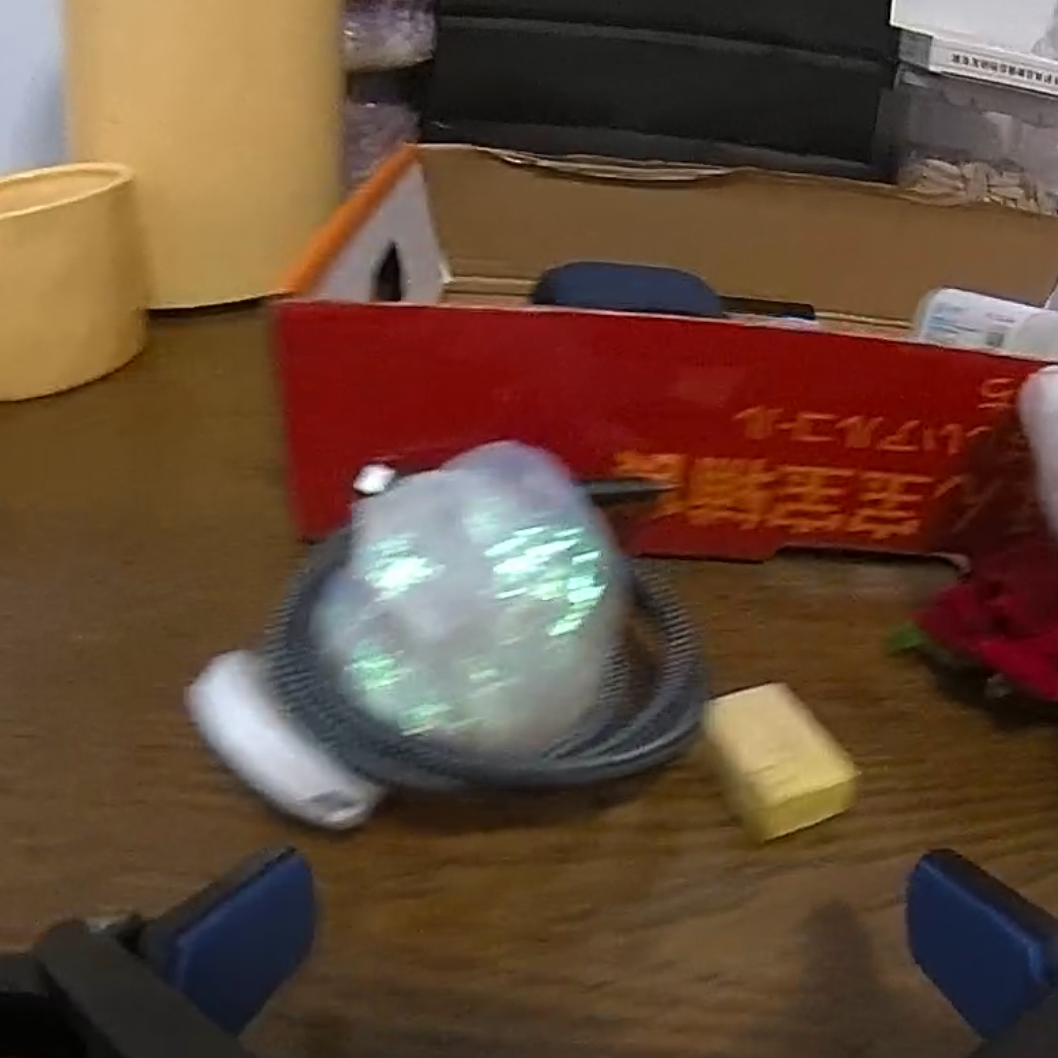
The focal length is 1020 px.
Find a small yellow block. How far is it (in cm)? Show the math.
Pixel: (779, 764)
Endpoints: (719, 783), (828, 732)
Span in the image = sqrt((828 - 719)^2 + (783 - 732)^2) = 120 px
Actual span: about 2.5 cm
Distance from the camera = focal length * actual span / span in the image = 1020 * 2.5 / 120 = 21.2 cm
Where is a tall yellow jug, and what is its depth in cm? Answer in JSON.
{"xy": [206, 48], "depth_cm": 35.6}
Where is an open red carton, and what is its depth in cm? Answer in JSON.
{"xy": [751, 443], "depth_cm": 25.4}
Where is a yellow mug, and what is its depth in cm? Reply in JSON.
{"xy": [2, 286], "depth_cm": 31.2}
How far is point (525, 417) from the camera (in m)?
0.25
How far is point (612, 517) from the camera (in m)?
0.26
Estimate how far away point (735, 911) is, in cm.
18.3
